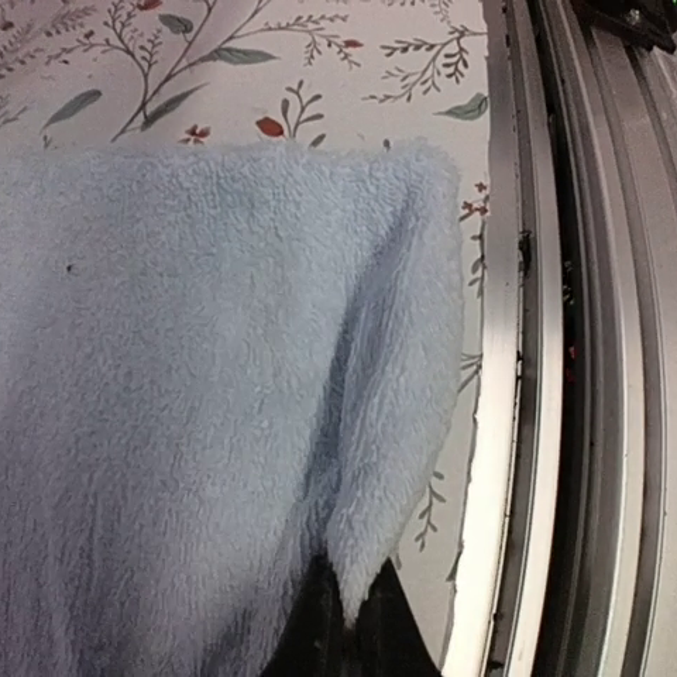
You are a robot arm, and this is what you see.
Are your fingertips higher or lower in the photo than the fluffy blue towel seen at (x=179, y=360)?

Lower

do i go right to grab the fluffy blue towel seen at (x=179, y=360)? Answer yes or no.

No

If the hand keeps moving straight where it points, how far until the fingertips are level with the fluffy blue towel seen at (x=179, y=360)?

4.1 centimeters

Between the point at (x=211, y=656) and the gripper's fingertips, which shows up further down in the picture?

The point at (x=211, y=656)

